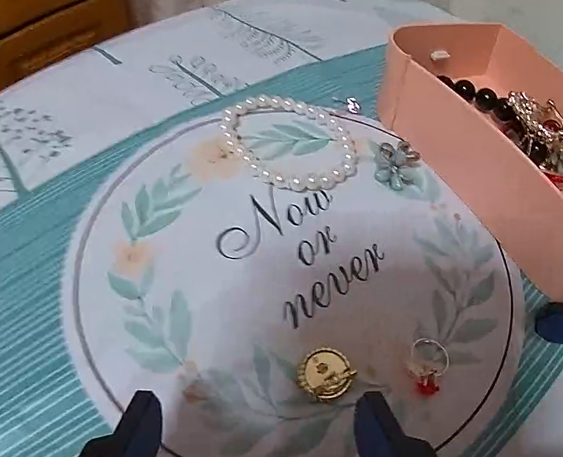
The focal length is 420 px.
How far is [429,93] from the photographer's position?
19.8 cm

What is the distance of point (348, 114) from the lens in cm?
24.5

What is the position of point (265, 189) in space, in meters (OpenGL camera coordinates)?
(-0.008, 0.019, -0.202)

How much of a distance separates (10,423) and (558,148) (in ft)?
0.999

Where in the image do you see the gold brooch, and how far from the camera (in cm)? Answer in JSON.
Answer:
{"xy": [327, 373], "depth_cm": 14.3}

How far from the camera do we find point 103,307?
15.8 centimetres

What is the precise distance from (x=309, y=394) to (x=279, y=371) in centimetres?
1.4

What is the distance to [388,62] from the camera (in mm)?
218

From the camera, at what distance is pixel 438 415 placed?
137 mm

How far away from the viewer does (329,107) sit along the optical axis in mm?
249

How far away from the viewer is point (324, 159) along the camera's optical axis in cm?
21.7

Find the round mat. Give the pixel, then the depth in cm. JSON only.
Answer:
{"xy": [187, 256], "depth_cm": 17.6}

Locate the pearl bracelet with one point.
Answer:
[290, 151]

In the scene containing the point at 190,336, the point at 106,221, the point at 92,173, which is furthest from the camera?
the point at 92,173

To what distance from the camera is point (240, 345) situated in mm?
151

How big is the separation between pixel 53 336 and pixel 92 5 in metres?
0.827

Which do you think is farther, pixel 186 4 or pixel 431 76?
pixel 186 4

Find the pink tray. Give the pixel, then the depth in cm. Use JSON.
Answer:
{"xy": [495, 174], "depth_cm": 17.8}

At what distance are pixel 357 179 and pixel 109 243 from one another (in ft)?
0.402

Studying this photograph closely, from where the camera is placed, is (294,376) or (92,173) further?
(92,173)

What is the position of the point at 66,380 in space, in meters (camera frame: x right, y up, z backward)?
(-0.081, -0.055, -0.137)
